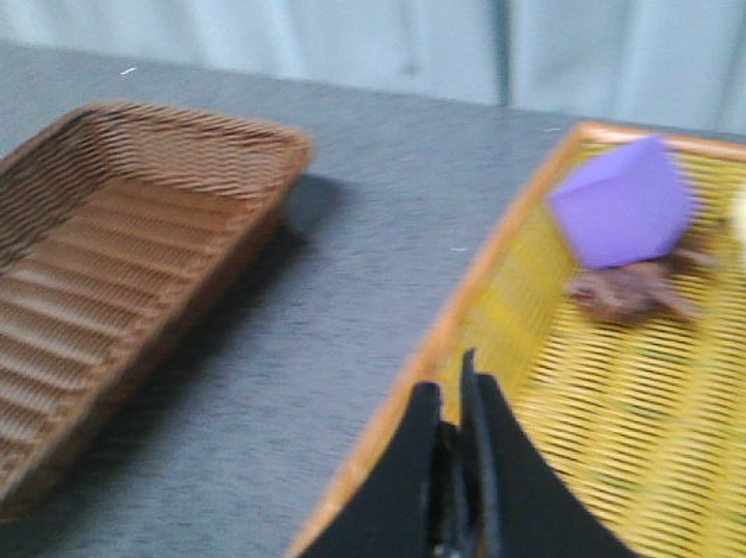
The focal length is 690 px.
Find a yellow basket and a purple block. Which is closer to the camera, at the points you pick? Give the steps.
Yellow basket: at (682, 428), depth ≈ 38.7 cm
Purple block: at (623, 210), depth ≈ 43.1 cm
Comparison: 38.7 < 43.1
Answer: yellow basket
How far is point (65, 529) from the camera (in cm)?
38.3
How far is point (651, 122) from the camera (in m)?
0.614
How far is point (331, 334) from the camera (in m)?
0.471
